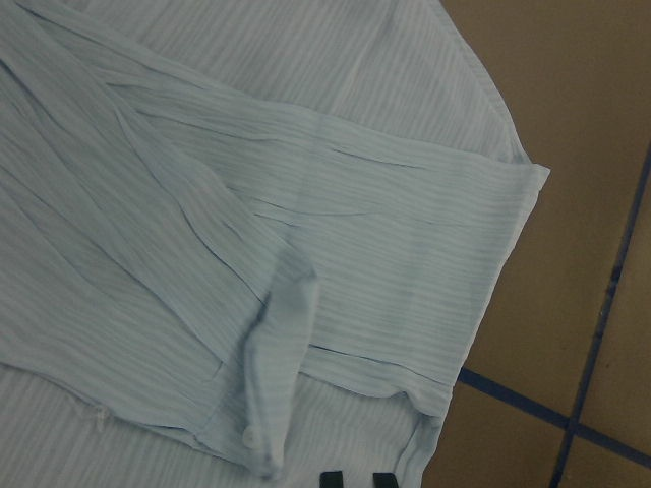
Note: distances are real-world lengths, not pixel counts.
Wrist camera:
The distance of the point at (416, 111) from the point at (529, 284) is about 15.4 cm.
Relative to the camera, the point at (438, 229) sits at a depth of 31.2 cm.
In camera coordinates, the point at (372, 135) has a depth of 29.6 cm.
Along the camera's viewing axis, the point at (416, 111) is 31.1 cm out.
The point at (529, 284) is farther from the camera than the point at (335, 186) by 7.0 cm.
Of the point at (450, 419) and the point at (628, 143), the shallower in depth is the point at (450, 419).
